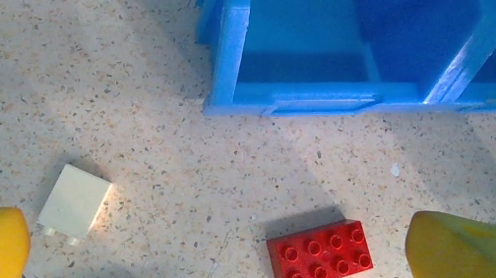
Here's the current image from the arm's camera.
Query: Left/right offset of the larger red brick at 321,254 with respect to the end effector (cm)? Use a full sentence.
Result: Lining my fingers up with the larger red brick at 321,254 takes a sideways move of 6.9cm to the right.
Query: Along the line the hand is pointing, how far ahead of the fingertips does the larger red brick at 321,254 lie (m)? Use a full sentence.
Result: The forward offset of the larger red brick at 321,254 from the gripper's fingertips along the gripper's axis is 0.107m.
